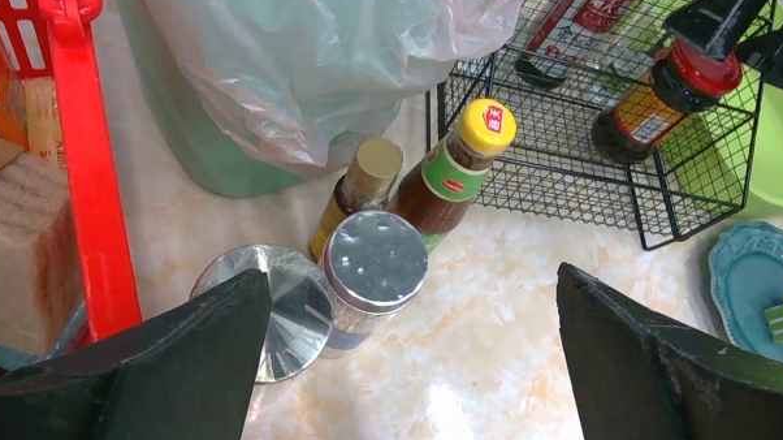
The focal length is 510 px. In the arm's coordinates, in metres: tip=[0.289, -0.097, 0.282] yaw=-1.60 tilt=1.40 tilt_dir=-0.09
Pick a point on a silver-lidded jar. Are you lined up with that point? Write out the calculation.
Silver-lidded jar: pixel (371, 267)
Spot straight below the gripper: (306, 412)
Error right in the picture ≈ 0.012 m
Error up in the picture ≈ 0.054 m
Picture right, in the arm's axes = (cos(yaw), sin(yaw)) = (cos(-1.60), sin(-1.60)) = (-0.029, -1.000)
Picture up, in the arm's axes = (-sin(yaw), cos(yaw)) = (1.000, -0.029)
Move = error right · picture right + error up · picture up = 0.012 · (-0.029, -1.000) + 0.054 · (1.000, -0.029) = (0.054, -0.014) m
Target = tip + move = (0.289, -0.097) + (0.054, -0.014) = (0.343, -0.111) m
Length of the move = √(0.054² + (-0.014)²) = 0.056 m
Lined up (within 0.02 m)? 0.056 ≥ 0.02, so no
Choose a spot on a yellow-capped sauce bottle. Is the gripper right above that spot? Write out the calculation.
Yellow-capped sauce bottle: pixel (459, 162)
Spot straight below the gripper: (306, 412)
Error right in the picture ≈ 0.061 m
Error up in the picture ≈ 0.123 m
Picture right, in the arm's axes = (cos(yaw), sin(yaw)) = (cos(-1.60), sin(-1.60)) = (-0.029, -1.000)
Picture up, in the arm's axes = (-sin(yaw), cos(yaw)) = (1.000, -0.029)
Move = error right · picture right + error up · picture up = 0.061 · (-0.029, -1.000) + 0.123 · (1.000, -0.029) = (0.121, -0.065) m
Target = tip + move = (0.289, -0.097) + (0.121, -0.065) = (0.410, -0.162) m
Length of the move = √(0.121² + (-0.065)²) = 0.137 m
Lined up (within 0.02 m)? 0.137 ≥ 0.02, so no
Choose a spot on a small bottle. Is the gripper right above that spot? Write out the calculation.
Small bottle: pixel (363, 175)
Spot straight below the gripper: (306, 412)
Error right in the picture ≈ 0.006 m
Error up in the picture ≈ 0.112 m
Picture right, in the arm's axes = (cos(yaw), sin(yaw)) = (cos(-1.60), sin(-1.60)) = (-0.029, -1.000)
Picture up, in the arm's axes = (-sin(yaw), cos(yaw)) = (1.000, -0.029)
Move = error right · picture right + error up · picture up = 0.006 · (-0.029, -1.000) + 0.112 · (1.000, -0.029) = (0.112, -0.009) m
Target = tip + move = (0.289, -0.097) + (0.112, -0.009) = (0.401, -0.106) m
Length of the move = √(0.112² + (-0.009)²) = 0.112 m
Lined up (within 0.02 m)? 0.112 ≥ 0.02, so no
